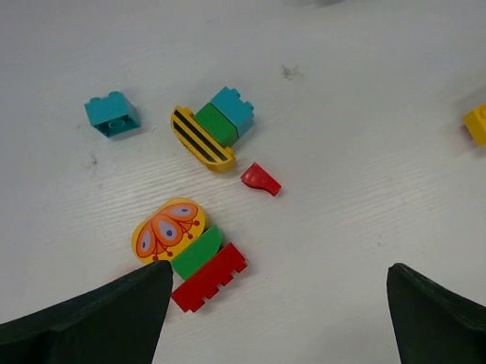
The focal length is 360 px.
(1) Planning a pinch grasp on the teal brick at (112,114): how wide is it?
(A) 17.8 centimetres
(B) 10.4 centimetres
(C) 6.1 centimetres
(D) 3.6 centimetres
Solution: (D)
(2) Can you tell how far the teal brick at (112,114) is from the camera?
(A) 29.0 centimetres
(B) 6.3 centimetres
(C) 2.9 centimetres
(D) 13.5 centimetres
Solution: (A)
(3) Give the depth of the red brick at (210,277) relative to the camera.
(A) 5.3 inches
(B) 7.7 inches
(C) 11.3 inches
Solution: (C)
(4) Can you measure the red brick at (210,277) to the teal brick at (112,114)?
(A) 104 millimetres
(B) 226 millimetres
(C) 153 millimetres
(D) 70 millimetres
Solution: (C)
